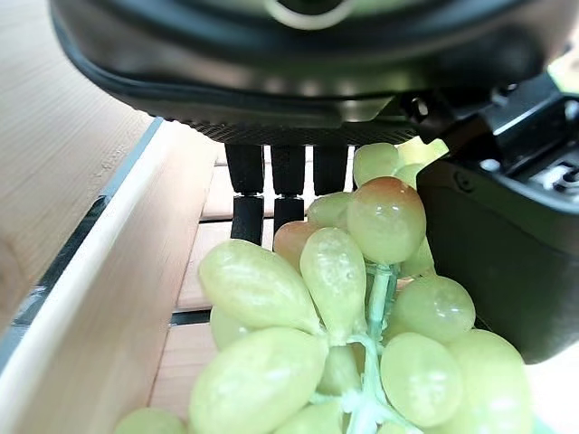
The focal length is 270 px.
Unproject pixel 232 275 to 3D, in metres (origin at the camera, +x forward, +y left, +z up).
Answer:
(0.067, 0.017, -0.012)

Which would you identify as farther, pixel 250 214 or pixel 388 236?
pixel 250 214

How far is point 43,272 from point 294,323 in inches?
5.27

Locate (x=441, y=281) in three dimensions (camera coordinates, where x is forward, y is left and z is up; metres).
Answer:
(0.074, -0.038, -0.015)

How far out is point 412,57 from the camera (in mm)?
46

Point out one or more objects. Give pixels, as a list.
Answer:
- grapes [352,334]

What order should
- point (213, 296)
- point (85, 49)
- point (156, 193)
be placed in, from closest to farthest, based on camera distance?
point (85, 49), point (213, 296), point (156, 193)

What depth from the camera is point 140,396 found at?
10.6 cm

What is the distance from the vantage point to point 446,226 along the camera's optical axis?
0.070 meters

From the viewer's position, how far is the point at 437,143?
2.56 inches

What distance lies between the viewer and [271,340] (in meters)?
0.061

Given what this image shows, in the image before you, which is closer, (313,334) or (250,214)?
(313,334)

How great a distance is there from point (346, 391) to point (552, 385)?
10.6cm

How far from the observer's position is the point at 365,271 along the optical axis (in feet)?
0.235

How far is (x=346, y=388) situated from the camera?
0.214 ft

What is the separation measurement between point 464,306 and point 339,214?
0.149 ft

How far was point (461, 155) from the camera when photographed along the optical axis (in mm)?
60

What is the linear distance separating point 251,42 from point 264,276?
1.90 inches
